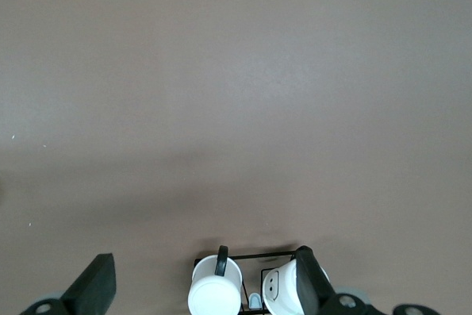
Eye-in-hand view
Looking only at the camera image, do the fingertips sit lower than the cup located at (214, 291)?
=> Nope
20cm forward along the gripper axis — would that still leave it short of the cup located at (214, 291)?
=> Yep
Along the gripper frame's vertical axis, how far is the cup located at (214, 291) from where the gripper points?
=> 20.9cm down
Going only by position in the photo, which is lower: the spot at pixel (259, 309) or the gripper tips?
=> The spot at pixel (259, 309)
